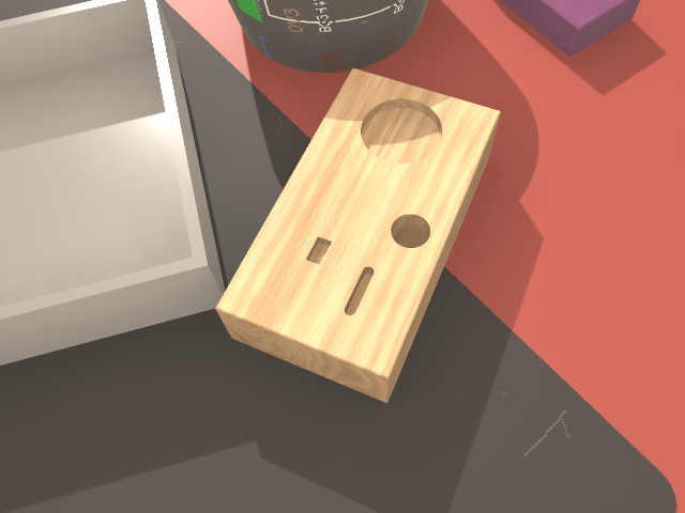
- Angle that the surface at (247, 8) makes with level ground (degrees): 82
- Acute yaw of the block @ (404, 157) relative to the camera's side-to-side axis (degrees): 66
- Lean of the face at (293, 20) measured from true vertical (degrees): 7
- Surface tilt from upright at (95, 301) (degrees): 0
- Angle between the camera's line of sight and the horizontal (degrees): 62
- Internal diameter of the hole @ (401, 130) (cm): 3
